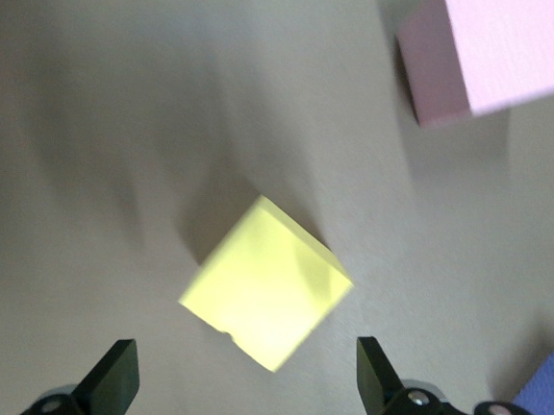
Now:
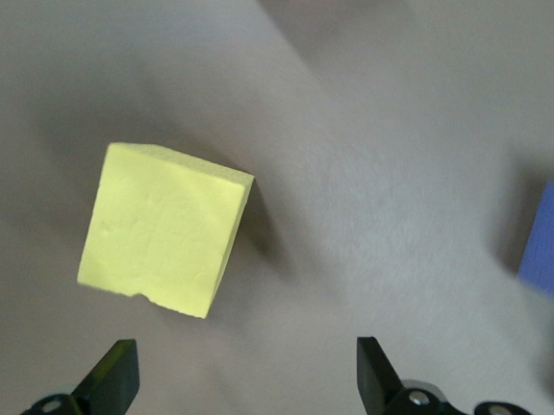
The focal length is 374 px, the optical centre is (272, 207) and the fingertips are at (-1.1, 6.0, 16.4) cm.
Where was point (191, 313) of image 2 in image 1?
[265, 366]
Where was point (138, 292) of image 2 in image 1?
[226, 331]
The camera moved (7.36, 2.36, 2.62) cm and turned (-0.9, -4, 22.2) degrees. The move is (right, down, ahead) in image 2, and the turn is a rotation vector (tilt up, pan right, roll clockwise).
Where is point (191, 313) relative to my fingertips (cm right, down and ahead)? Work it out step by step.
In image 1: (265, 366)
Lens distortion: small
Corrected for the turn = (265, 366) rotated by (0.9, 4, -22.2) degrees = (350, 346)
Parallax in x = 350 - 191 = 159 px
Pixels from centre = 350 - 272 = 78 px
Depth = (focal length * move right - pixels from centre * move ahead) / parallax = (374 * 7.36 - 78 * 2.62) / 159 = (2752.64 - 204.36) / 159 = 2548.28 / 159 = 16.0 cm
Right of the camera = (x - centre x) * depth / focal length = (191 - 272) * 16.0 / 374 = -3.5 cm
Down from the camera = (y - centre y) * depth / focal length = (313 - 207) * 16.0 / 374 = 4.5 cm
Offset = (right, down, depth) - fingertips = (-3.5, 4.5, 16.0) - (-1.1, 6.0, 16.4) = (-2.4, -1.5, -0.4) cm
Would the fingertips close on that exact spot? maybe
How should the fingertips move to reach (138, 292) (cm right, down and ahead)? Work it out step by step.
In image 1: (226, 331)
Lens distortion: small
Corrected for the turn = (226, 331) rotated by (0.9, 4, -22.2) degrees = (301, 328)
Parallax in x = 301 - 138 = 163 px
Pixels from centre = 301 - 272 = 29 px
Depth = (focal length * move right - pixels from centre * move ahead) / parallax = (374 * 7.36 - 29 * 2.62) / 163 = (2752.64 - 75.98) / 163 = 2676.66 / 163 = 16.4 cm
Right of the camera = (x - centre x) * depth / focal length = (138 - 272) * 16.4 / 374 = -5.9 cm
Down from the camera = (y - centre y) * depth / focal length = (292 - 207) * 16.4 / 374 = 3.7 cm
Offset = (right, down, depth) - fingertips = (-5.9, 3.7, 16.4) - (-1.1, 6.0, 16.4) = (-4.8, -2.3, 0.0) cm
Would the fingertips close on that exact spot? no
